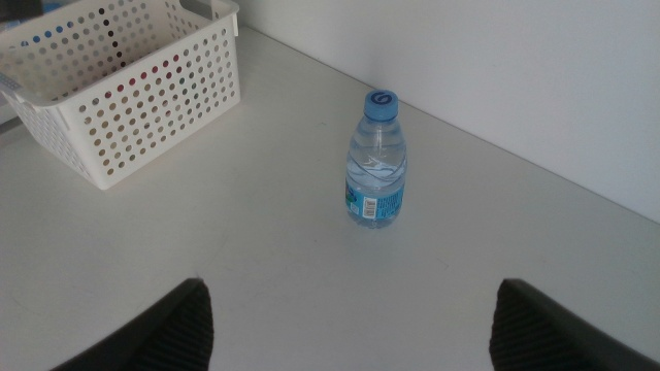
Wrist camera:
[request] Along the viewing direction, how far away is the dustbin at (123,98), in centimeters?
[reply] Approximately 52.6 cm.
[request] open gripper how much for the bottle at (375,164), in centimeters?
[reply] Approximately 6.0 cm.
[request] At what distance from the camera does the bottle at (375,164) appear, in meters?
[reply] Approximately 0.456 m.
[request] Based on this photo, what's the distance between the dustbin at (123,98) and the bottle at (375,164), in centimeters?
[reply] Approximately 29.5 cm.
